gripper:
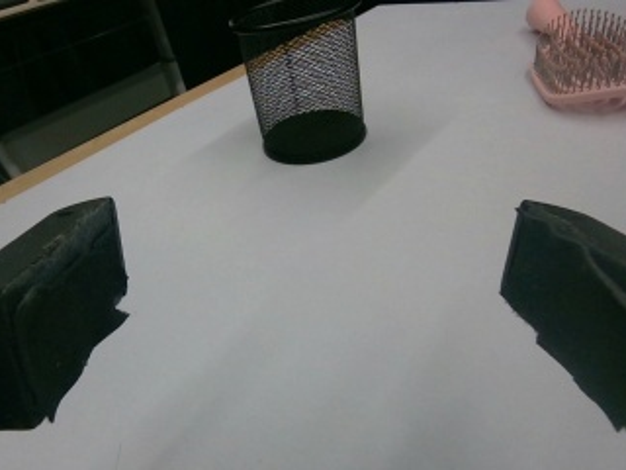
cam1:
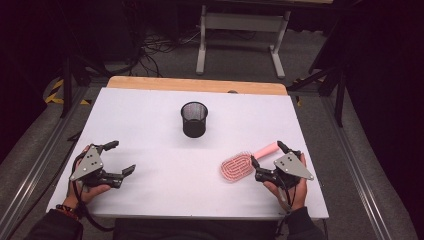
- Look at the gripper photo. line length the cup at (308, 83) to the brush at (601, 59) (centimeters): 22
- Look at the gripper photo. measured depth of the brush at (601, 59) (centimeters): 32
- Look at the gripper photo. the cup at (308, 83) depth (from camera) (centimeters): 29
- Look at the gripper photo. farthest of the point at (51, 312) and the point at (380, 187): point at (380, 187)
